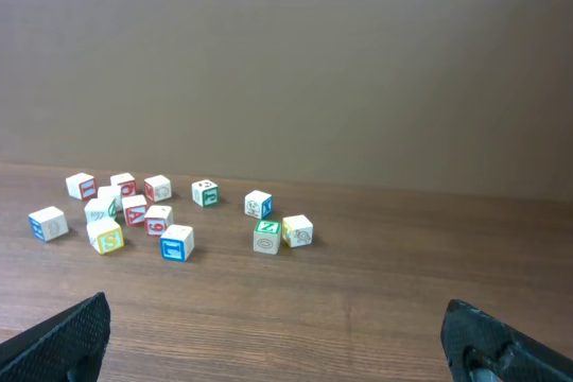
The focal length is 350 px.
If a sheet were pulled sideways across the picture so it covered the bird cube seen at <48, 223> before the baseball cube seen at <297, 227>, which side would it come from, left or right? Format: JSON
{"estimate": "left"}

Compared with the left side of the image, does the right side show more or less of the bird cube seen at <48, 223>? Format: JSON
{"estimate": "less"}

